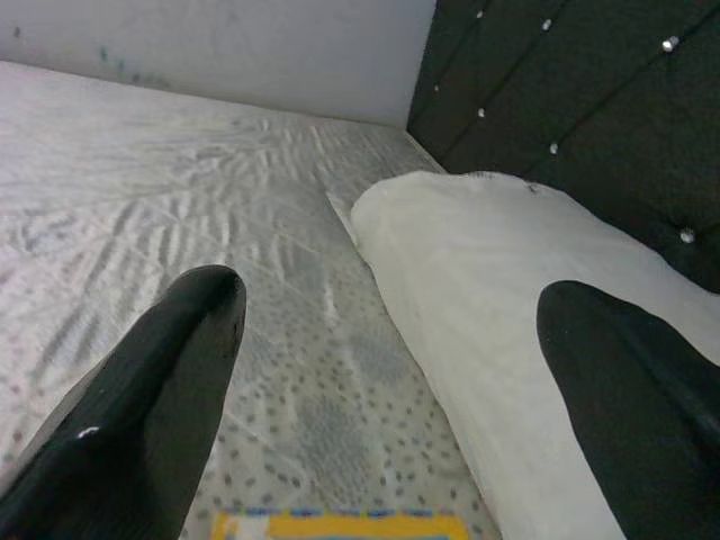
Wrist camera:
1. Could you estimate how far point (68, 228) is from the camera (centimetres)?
57.5 cm
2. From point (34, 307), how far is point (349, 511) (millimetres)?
359 mm
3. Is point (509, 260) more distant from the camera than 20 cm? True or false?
true
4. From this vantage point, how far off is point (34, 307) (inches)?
17.5 in
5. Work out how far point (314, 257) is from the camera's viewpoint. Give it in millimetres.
662 mm
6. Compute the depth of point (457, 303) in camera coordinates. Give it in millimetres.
438 mm
